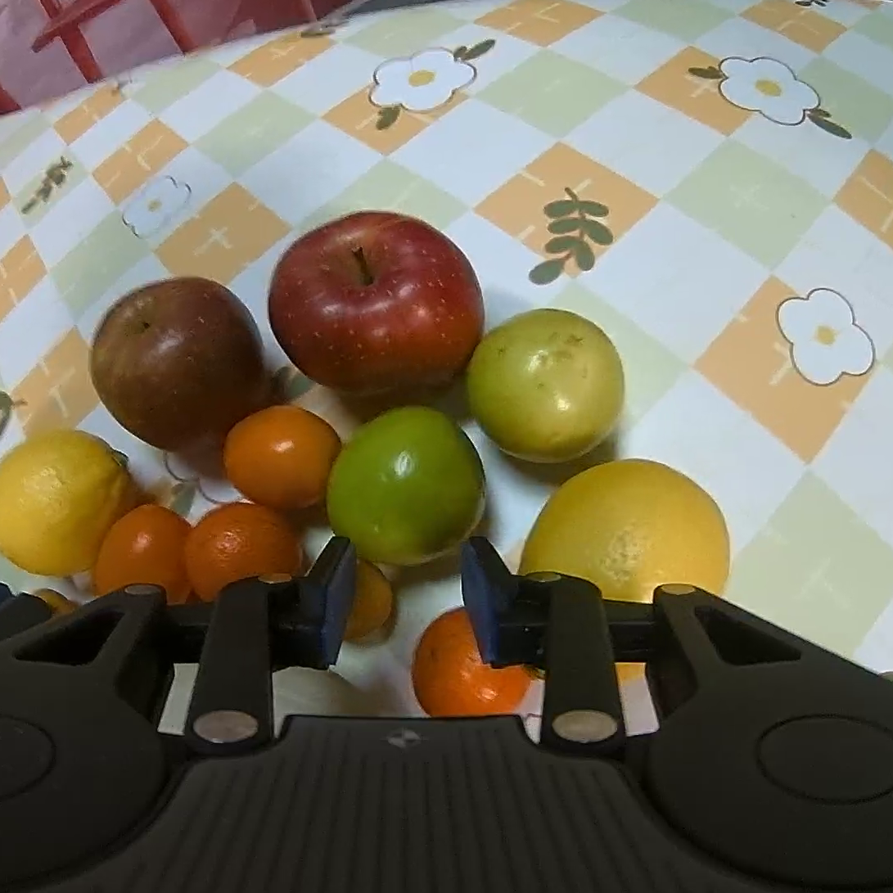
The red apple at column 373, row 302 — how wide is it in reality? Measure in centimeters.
6.6
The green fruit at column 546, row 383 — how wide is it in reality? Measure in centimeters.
4.6
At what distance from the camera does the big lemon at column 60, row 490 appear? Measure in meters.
0.189
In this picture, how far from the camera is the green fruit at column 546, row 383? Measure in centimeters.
17.0
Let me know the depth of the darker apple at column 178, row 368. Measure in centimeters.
18.8
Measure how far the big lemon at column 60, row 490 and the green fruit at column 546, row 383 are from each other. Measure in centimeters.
16.6
